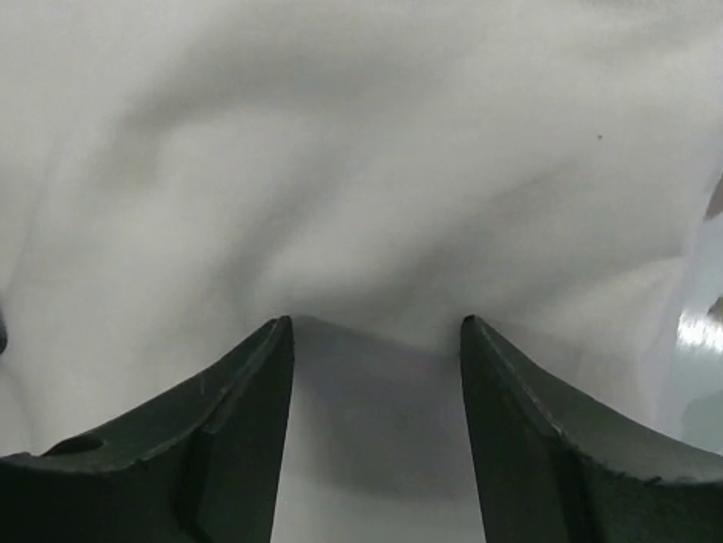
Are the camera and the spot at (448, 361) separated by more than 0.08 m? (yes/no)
yes
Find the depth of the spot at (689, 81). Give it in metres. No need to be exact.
roughly 0.12 m
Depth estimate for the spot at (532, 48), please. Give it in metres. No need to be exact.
roughly 0.13 m
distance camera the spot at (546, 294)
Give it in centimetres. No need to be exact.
roughly 14 cm
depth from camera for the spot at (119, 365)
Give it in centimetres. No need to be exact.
roughly 17 cm
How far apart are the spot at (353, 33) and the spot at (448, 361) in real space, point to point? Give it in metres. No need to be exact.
roughly 0.08 m
